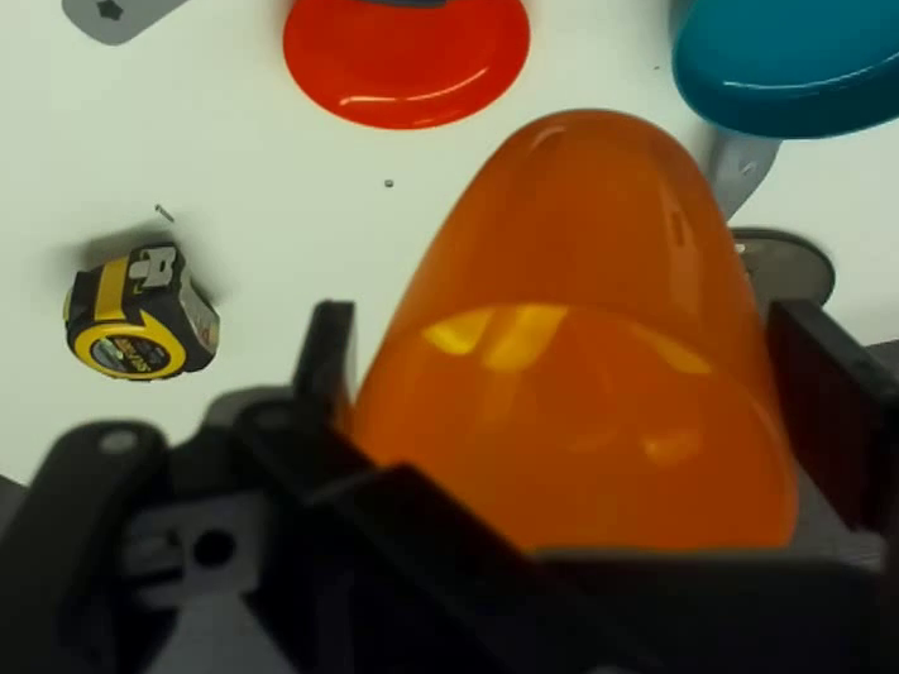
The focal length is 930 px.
Which side of the tape measure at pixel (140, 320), right or left from the camera's view, can a gripper come in from sideways with no risk of bumping the orange cup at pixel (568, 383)?
left
If this photo were mirrored horizontally, would the tape measure appear to the left or right of the orange cup?
right
Is the sign of range_to(the orange cup) minus range_to(the tape measure) negative or positive?
negative
In a camera frame with z pointing forward, is the z-offset from the orange cup to the tape measure negative or positive?
positive
